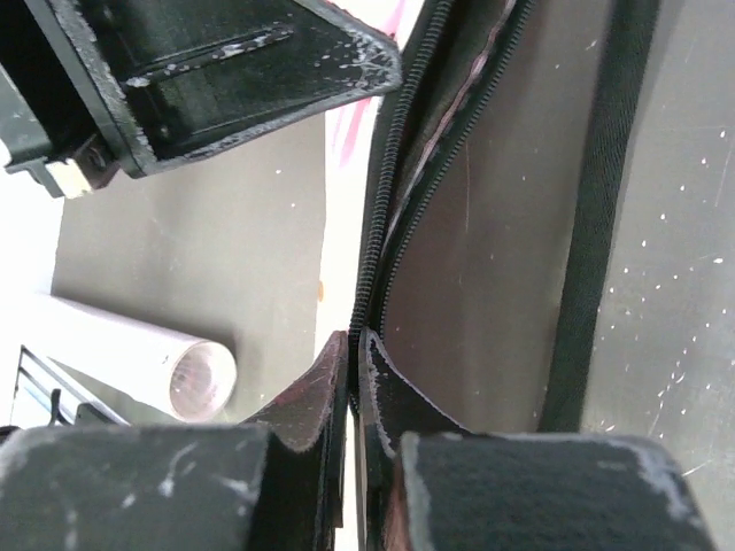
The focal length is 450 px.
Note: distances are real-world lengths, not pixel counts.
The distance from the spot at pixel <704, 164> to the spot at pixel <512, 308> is 11.4 cm.
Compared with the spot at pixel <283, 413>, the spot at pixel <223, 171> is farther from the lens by 33.1 cm.
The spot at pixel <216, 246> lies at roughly 41.3 cm from the camera.
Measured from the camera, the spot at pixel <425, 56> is 13.4 cm away.
